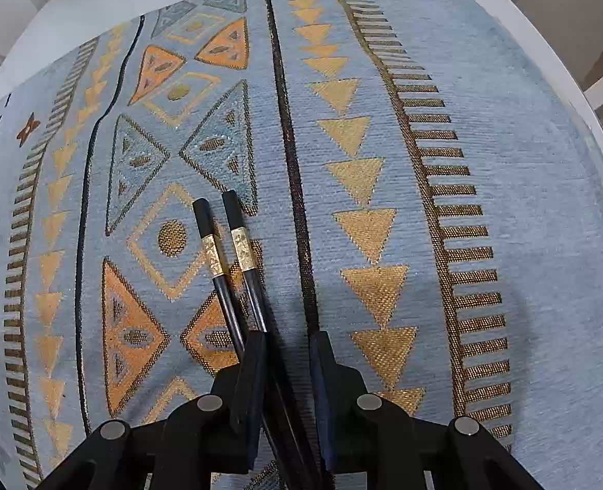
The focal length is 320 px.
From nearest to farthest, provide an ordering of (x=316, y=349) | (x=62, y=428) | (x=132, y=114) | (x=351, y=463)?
1. (x=351, y=463)
2. (x=316, y=349)
3. (x=62, y=428)
4. (x=132, y=114)

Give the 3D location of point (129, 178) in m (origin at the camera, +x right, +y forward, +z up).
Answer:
(-0.100, 0.165, 0.040)

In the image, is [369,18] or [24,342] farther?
[369,18]

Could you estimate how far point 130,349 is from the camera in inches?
5.37

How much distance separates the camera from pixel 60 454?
12.0 centimetres

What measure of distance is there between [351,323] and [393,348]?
0.02 metres

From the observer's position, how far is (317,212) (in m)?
0.14

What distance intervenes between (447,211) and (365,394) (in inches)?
3.86

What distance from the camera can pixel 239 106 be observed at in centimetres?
16.7

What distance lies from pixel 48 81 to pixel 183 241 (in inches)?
12.00

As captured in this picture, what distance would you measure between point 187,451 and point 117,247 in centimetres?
13.2

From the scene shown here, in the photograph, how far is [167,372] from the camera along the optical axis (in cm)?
13.2

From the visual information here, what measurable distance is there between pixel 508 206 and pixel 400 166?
0.06 m

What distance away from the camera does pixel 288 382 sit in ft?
0.41

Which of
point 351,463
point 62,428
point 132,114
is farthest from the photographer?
point 132,114

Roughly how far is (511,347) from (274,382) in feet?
0.36

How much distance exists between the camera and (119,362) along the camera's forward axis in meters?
0.14

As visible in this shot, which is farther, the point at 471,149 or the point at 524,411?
the point at 471,149

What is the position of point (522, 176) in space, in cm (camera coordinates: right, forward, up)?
(12.0, 13.9, 3.8)

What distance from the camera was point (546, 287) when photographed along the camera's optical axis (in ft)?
0.40

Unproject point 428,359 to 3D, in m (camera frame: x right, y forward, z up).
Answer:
(0.055, 0.121, -0.048)

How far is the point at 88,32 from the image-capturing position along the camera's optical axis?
0.26 m

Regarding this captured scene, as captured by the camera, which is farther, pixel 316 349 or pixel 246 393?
pixel 316 349
